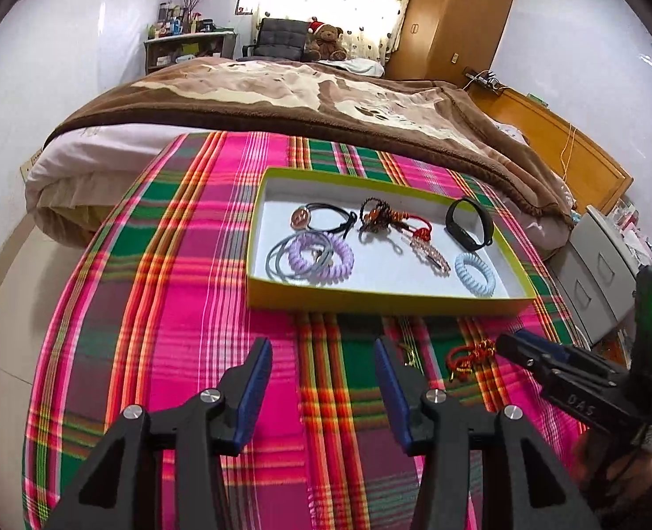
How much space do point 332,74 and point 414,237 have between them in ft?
5.28

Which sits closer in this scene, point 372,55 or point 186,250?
point 186,250

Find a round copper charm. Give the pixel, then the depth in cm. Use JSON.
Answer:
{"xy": [300, 219], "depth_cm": 24.5}

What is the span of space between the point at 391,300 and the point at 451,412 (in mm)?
121

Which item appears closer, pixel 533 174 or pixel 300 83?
pixel 533 174

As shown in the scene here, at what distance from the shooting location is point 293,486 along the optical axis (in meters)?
0.11

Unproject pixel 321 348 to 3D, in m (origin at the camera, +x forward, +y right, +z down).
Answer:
(0.178, -0.003, 0.056)

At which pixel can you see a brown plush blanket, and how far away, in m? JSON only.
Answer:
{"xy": [308, 94], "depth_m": 0.838}

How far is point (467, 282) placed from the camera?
24.8 centimetres

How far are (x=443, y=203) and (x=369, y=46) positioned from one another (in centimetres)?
253.9

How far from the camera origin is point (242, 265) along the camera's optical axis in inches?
8.27

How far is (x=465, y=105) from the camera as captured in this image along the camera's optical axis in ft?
4.08

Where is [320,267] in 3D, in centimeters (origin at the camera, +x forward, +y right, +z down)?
(20.9, -0.4, 0.2)

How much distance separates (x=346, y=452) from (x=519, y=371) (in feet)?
0.60

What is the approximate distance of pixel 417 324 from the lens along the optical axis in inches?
8.21

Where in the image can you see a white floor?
(2, 330)

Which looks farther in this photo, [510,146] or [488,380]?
[510,146]

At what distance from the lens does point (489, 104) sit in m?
1.42

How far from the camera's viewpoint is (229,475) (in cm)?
10.9

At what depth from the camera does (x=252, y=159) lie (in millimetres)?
328
